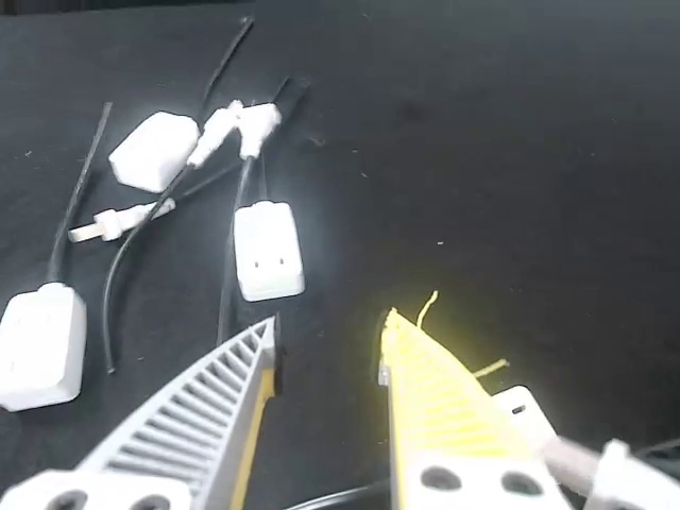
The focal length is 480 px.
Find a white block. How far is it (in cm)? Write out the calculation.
Position in the image: (147, 159)
Edge pixels: (124, 184), (190, 118)
Size in the image = √((190 − 124)² + (184 − 118)²) = 93 px
Real size ≈ 5.5 cm
Distance = focal length × real size / size in the image = 480 × 5.5 / 93 = 28.4 cm
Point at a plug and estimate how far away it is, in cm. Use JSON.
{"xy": [44, 324], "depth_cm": 22.2}
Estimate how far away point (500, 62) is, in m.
0.38
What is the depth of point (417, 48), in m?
0.39
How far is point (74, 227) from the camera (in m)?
0.27
